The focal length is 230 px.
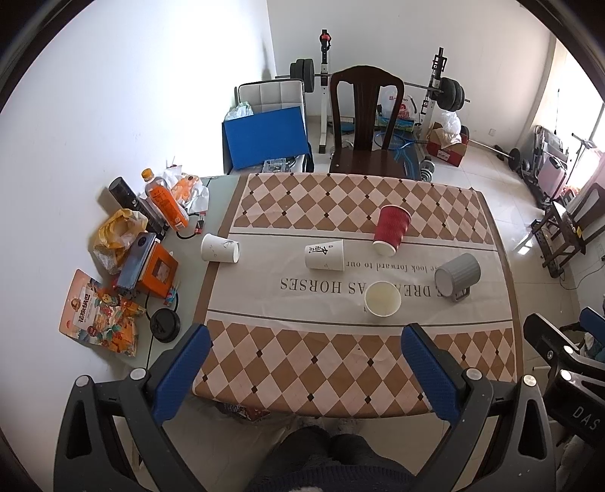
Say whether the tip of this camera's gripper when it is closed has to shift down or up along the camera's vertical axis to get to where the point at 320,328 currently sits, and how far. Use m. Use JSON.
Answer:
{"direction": "down", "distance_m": 0.117}

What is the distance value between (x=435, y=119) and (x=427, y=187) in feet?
5.40

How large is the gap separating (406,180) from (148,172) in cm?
75.0

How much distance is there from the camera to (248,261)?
56.7 cm

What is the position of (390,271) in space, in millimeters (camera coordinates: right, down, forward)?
(206, 34, 529)

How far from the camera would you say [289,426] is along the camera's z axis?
0.60 metres

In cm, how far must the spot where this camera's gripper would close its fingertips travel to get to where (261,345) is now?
37.8

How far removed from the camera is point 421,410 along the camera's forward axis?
0.36m

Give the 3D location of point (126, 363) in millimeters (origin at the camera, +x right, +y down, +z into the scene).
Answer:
(-476, 285, 438)

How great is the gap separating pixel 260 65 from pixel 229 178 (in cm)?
134.9

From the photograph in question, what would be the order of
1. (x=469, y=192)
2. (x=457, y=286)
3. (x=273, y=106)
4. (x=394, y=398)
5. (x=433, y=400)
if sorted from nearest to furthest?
(x=433, y=400) < (x=394, y=398) < (x=457, y=286) < (x=469, y=192) < (x=273, y=106)

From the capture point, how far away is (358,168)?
1.17m

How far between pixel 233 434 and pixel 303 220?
721 millimetres

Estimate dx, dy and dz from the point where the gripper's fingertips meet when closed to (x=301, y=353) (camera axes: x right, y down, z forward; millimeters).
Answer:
(-5, 164, 321)

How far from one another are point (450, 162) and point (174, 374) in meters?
2.39

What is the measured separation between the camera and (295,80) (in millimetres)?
1008

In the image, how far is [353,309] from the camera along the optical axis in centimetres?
49.2

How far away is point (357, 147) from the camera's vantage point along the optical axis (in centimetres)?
124.3

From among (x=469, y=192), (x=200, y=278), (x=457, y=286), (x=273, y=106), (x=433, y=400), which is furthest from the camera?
(x=273, y=106)

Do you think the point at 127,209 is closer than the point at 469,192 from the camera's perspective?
Yes

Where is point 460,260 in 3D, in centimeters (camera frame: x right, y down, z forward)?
(36.3, 0.9, 45.0)

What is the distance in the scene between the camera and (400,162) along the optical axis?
155.9cm

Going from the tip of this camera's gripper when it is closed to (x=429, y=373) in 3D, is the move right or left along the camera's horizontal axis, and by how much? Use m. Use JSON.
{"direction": "right", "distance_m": 0.054}

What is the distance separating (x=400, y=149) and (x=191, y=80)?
1.55 metres

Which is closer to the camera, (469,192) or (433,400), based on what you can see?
(433,400)

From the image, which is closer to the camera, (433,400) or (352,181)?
(433,400)

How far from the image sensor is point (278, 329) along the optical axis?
18.89 inches
